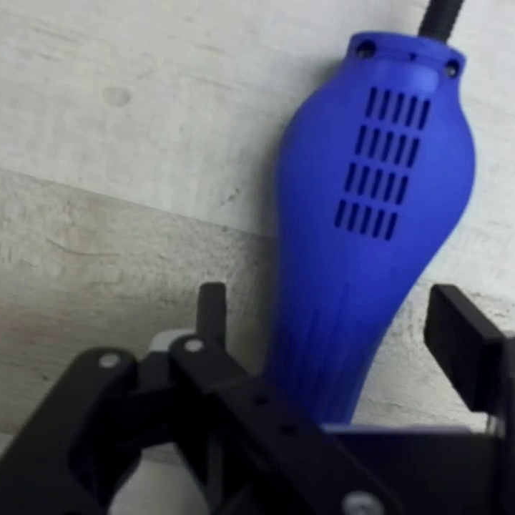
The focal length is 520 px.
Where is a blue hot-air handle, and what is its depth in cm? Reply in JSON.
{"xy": [375, 172], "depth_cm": 13.8}
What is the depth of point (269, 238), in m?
0.179
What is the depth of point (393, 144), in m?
0.137
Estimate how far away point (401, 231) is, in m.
0.141
